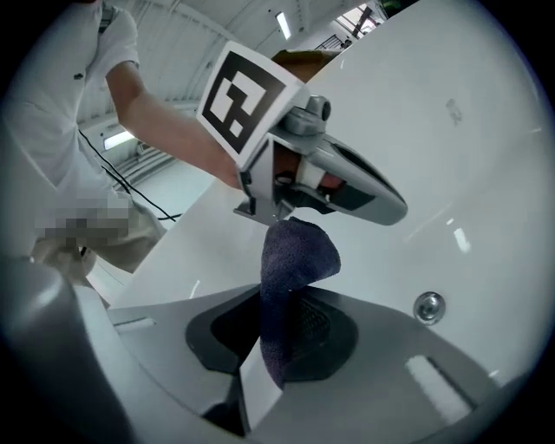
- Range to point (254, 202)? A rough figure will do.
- 14 cm
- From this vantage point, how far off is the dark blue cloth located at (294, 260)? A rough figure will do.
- 7 cm
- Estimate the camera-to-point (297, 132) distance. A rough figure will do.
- 9 cm
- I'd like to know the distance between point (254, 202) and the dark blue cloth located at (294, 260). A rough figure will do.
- 9 cm
